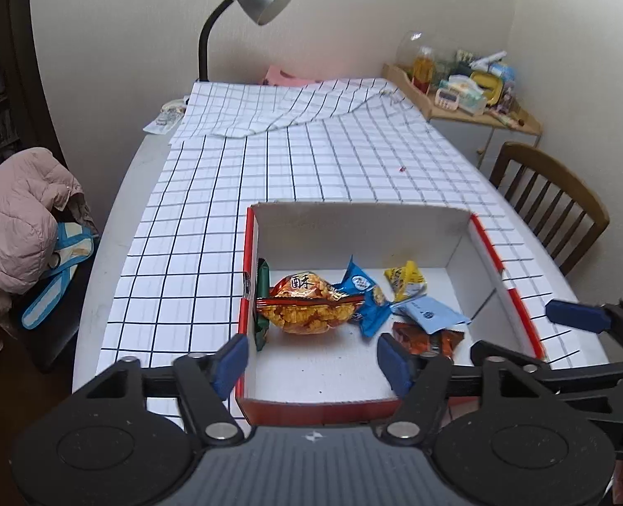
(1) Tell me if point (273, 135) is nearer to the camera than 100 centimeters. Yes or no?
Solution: yes
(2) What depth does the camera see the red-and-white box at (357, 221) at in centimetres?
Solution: 36.0
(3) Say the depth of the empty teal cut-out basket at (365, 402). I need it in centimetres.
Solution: not in the image
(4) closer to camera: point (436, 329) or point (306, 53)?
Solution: point (436, 329)
